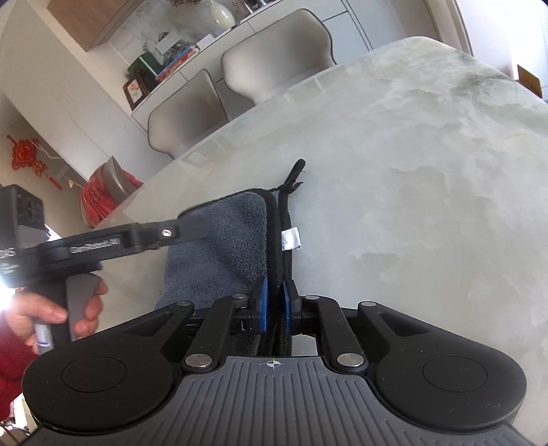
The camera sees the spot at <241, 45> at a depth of 86.1 cm.
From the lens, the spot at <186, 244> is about 25.2 cm away.
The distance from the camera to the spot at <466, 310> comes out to 10.5 cm.
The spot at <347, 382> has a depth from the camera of 4.8 cm.
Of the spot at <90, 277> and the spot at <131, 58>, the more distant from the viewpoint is the spot at <131, 58>.
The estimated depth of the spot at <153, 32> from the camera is 113.2 cm.
